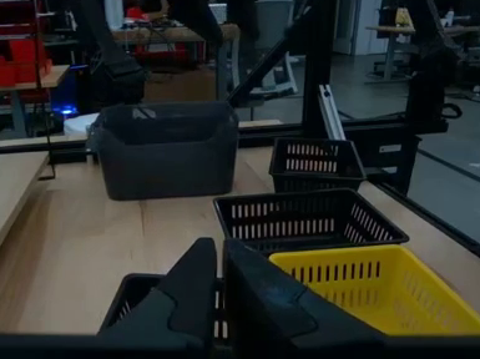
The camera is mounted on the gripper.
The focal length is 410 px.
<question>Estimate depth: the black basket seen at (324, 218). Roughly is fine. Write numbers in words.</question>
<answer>Forty-five centimetres</answer>
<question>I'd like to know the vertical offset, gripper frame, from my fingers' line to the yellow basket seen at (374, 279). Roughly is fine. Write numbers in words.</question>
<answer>Thirteen centimetres down</answer>
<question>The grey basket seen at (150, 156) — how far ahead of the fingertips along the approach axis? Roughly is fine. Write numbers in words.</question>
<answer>Forty-two centimetres</answer>
